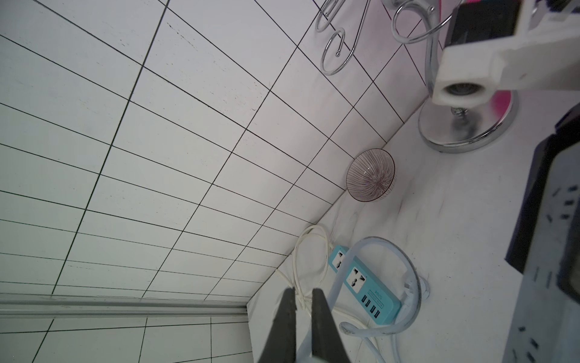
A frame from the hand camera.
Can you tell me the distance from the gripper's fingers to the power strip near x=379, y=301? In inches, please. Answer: 12.5
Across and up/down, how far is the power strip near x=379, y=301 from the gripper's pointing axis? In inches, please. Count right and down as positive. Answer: 5.3, 9.4
